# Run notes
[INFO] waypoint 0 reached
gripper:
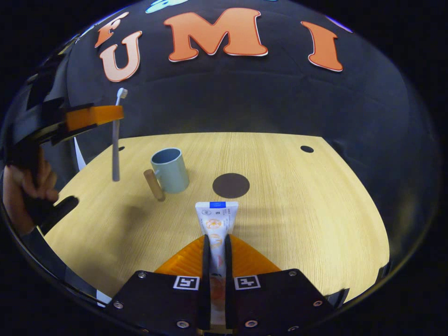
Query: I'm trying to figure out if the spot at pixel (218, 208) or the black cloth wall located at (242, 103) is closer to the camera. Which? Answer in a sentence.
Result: That would be the spot at pixel (218, 208).
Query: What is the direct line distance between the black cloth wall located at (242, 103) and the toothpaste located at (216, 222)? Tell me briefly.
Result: About 51.3 centimeters.
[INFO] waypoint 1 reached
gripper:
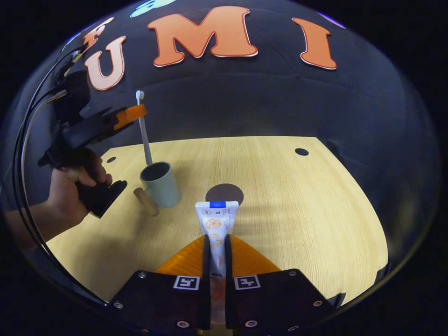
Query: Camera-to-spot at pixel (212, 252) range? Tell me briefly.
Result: 11.4 centimeters or so.
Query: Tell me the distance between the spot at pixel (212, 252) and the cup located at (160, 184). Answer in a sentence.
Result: I'd say 21.2 centimeters.
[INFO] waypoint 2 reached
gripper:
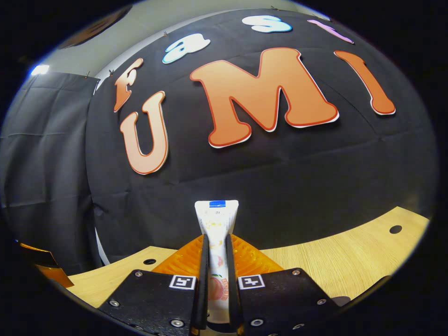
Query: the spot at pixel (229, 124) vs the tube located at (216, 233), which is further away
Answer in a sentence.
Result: The spot at pixel (229, 124) is the farther one.
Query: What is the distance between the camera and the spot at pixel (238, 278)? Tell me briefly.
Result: 6.0 centimeters from the camera.
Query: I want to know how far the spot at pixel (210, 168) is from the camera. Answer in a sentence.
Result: I'd estimate 40.5 centimeters.
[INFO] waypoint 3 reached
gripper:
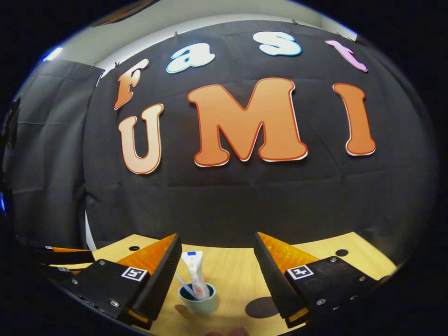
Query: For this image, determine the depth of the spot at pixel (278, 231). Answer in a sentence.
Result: Its depth is about 44.1 centimeters.
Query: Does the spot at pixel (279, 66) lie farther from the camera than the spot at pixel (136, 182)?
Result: No.
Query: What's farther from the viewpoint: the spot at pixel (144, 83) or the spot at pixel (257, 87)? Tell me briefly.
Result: Looks like the spot at pixel (144, 83).
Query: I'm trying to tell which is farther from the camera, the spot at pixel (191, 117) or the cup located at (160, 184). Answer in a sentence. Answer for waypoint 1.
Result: That would be the spot at pixel (191, 117).
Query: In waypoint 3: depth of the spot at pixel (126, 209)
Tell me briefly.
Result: About 57.8 centimeters.
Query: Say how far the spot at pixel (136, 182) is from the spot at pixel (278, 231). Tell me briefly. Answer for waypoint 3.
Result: Close to 60.1 centimeters.
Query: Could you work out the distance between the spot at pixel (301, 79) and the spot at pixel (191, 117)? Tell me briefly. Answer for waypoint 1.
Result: 45.3 centimeters or so.
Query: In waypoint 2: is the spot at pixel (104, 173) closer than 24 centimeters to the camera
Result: No.
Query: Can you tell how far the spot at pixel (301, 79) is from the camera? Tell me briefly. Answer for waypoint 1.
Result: Roughly 39.0 centimeters.
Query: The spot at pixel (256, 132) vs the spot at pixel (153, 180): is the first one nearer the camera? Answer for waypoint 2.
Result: Yes.
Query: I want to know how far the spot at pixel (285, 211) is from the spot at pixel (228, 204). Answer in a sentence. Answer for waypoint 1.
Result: That's roughly 19.8 centimeters.
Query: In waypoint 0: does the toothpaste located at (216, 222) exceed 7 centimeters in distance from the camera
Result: Yes.
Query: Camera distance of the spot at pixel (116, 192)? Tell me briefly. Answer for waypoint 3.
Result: Maybe 56.9 centimeters.
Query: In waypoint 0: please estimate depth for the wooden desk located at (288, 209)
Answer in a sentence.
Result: The wooden desk located at (288, 209) sits about 28.4 centimeters away.
